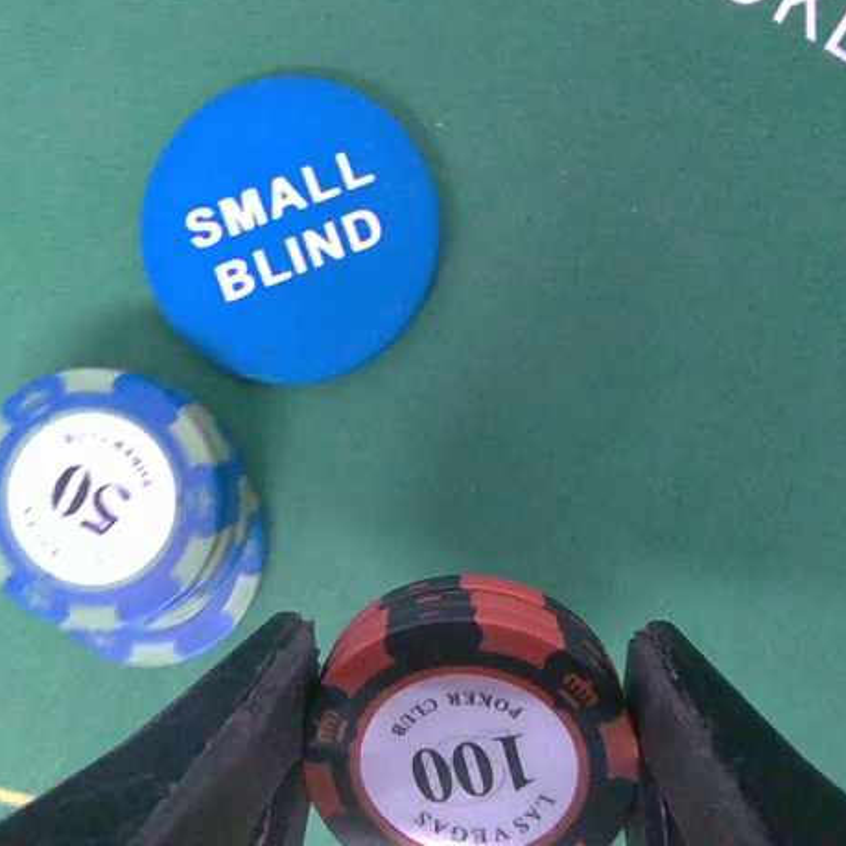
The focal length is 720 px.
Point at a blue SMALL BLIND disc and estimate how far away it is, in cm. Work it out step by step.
Pixel: (288, 225)
Edge pixels: (199, 345), (385, 111)
Size in pixels = √((385 − 199)² + (345 − 111)²) = 299 px
Actual size ≈ 4.7 cm
Distance = focal length × actual size / size in pixels = 720 × 4.7 / 299 = 11.3 cm
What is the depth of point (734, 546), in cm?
11.8
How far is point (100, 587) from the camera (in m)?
0.109
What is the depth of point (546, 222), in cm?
11.7
